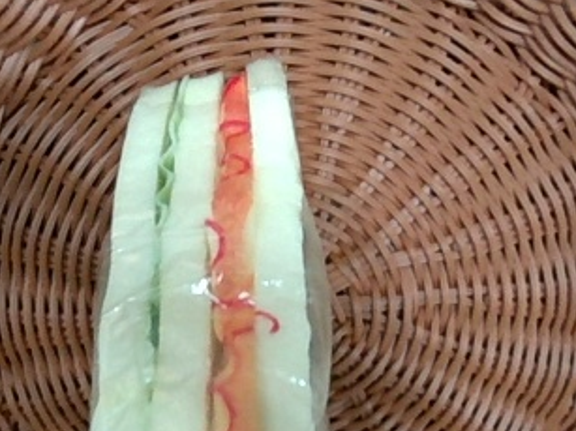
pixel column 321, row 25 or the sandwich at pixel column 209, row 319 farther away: pixel column 321, row 25
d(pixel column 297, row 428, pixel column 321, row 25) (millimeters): 133
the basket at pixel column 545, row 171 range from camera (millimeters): 239
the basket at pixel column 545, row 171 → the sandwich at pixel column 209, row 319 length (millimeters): 132
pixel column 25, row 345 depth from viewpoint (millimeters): 249
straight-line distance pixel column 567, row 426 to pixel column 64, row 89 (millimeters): 206
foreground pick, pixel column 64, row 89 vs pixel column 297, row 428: pixel column 297, row 428
